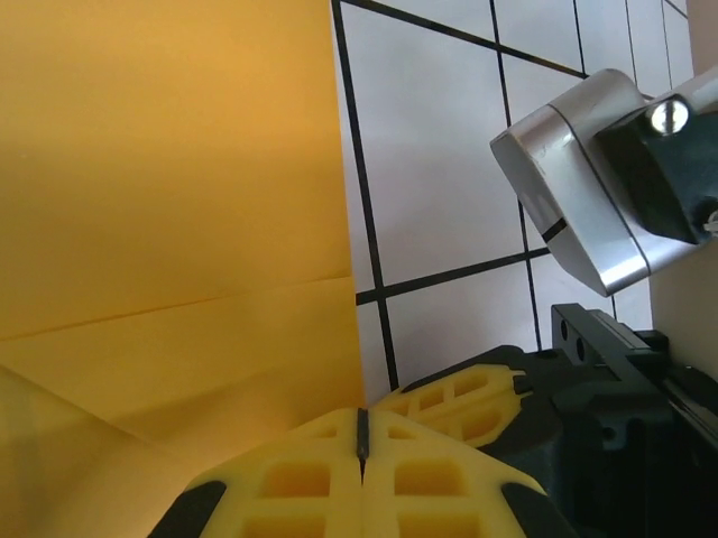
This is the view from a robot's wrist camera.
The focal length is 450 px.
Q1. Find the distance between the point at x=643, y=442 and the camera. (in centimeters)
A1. 8.4 centimeters

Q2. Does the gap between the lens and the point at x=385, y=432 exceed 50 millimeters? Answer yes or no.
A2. yes

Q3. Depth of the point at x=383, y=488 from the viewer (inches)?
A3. 2.5 inches

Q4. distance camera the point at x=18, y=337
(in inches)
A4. 3.4 inches

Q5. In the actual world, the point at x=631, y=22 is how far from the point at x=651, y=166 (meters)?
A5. 0.355 meters

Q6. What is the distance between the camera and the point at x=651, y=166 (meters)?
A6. 0.075 meters

